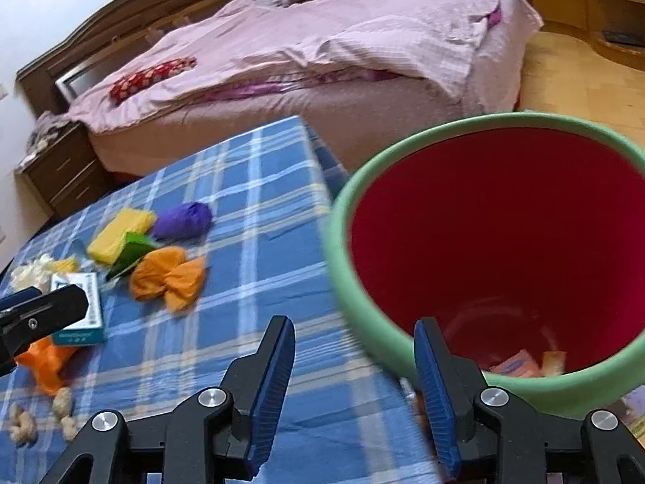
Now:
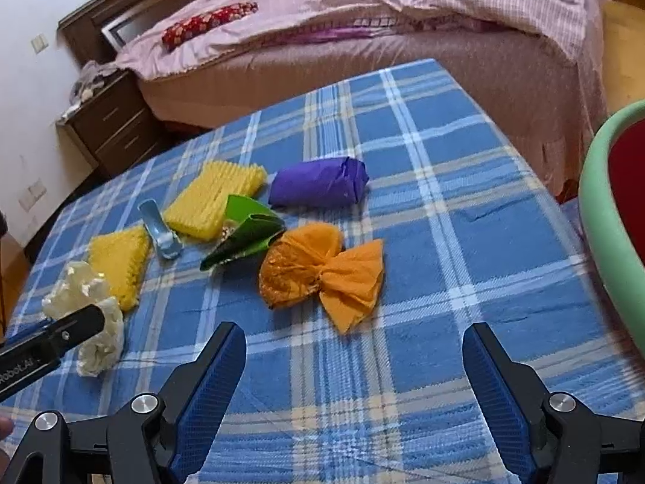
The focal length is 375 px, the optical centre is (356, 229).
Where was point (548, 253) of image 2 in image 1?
[312, 258]
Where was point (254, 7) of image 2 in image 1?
[193, 62]
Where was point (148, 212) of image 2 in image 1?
[78, 247]
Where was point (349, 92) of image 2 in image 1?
[227, 149]
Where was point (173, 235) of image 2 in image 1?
[92, 262]
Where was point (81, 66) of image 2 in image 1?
[37, 116]
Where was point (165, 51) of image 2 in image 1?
[112, 104]
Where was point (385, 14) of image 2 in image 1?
[294, 70]
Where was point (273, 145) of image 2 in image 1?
[167, 195]
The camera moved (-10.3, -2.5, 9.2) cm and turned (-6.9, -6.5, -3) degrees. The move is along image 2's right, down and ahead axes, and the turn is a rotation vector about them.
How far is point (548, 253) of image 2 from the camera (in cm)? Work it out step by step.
Match in image 1: (312, 258)
Lens distortion: too large to triangulate
Estimated depth ≈ 18.0 cm
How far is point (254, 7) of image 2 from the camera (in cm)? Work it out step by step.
Match in image 1: (193, 62)
Lens distortion: too large to triangulate
Estimated depth ≈ 139.1 cm
